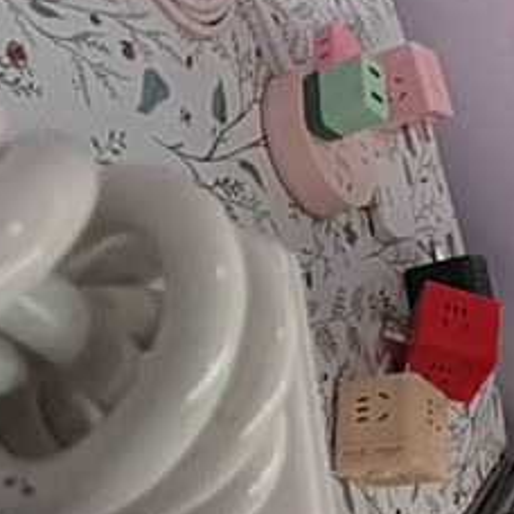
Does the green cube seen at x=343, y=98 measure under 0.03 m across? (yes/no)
no
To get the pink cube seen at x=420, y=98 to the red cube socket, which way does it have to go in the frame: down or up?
down
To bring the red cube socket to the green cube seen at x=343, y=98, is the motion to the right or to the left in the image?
left
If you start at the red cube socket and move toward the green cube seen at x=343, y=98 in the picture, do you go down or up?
up
